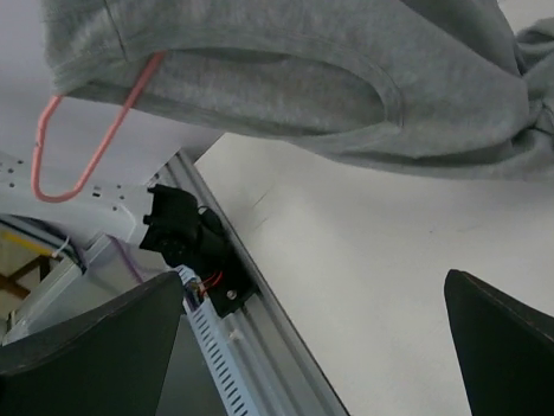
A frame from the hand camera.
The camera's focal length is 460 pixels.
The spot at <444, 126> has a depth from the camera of 34.5 cm.
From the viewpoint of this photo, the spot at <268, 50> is 28.3 cm away.
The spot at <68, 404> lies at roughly 8.5 cm from the camera.
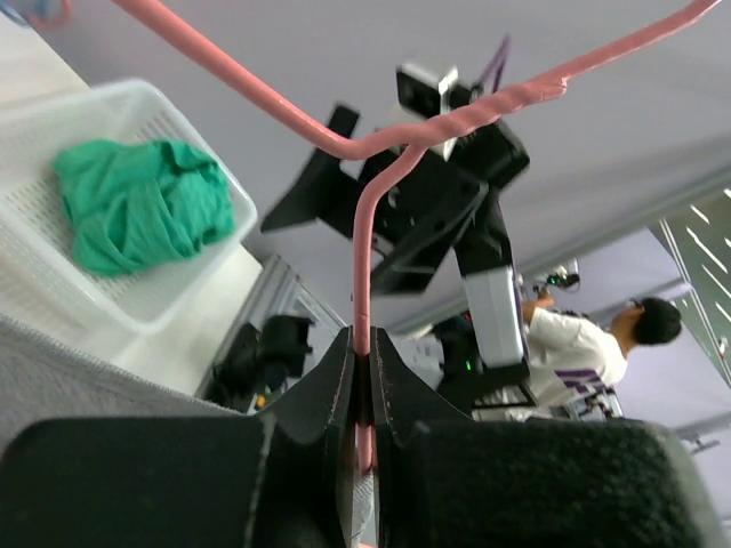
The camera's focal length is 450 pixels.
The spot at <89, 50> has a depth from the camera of 72.8 cm.
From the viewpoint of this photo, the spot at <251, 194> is 84.8 cm away.
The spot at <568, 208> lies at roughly 79.5 cm from the camera.
